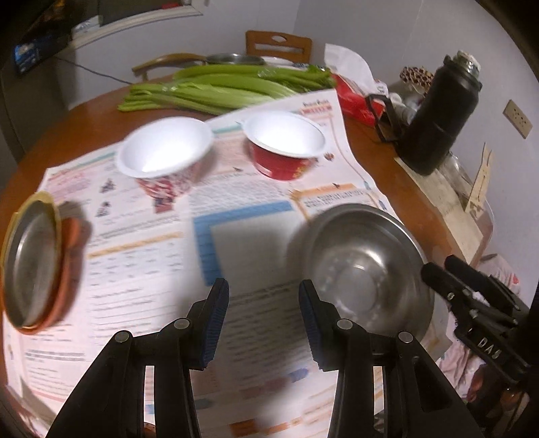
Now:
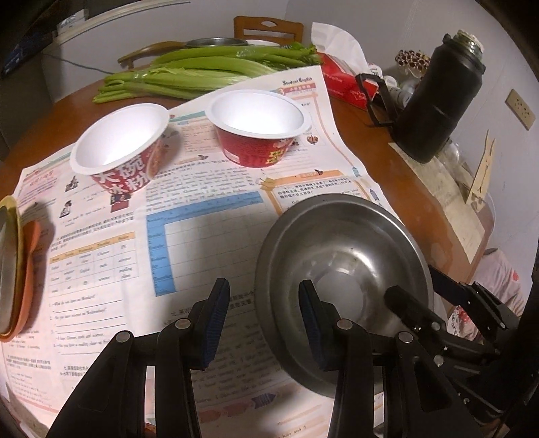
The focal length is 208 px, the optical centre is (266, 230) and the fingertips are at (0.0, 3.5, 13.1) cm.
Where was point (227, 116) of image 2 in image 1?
[261, 135]
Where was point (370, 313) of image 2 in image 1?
[382, 303]
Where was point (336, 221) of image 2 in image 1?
[352, 225]
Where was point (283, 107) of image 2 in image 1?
[307, 129]
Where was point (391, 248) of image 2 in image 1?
[399, 249]
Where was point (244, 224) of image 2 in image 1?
[279, 228]
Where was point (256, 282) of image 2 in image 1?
[292, 275]
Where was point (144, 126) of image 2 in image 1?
[189, 139]
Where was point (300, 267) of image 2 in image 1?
[325, 263]
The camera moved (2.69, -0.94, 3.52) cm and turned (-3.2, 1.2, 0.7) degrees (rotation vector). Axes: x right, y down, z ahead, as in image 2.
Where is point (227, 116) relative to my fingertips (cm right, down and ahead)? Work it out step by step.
Match in image 1: (261, 135)
Lens distortion: too large to triangulate
Depth by eye ≈ 20.4 cm
Right of the camera ≈ -4.3 cm
Down from the camera ≈ -12.7 cm
Offset = (right, down, depth) - fingertips = (-4.3, -12.7, 20.4) - (0.0, 3.5, 13.1) = (-4.3, -16.2, 7.3) cm
Is that point where the fingertips would close? no
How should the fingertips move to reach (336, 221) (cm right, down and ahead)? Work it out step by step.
Match in image 1: (352, 225)
Lens distortion: too large to triangulate
Depth by eye ≈ 15.6 cm
Right of the camera ≈ 5.5 cm
Down from the camera ≈ -0.7 cm
Offset = (right, down, depth) - fingertips = (5.5, -0.7, 15.6) - (0.0, 3.5, 13.1) = (5.5, -4.2, 2.5) cm
Is that point where the fingertips would close? no
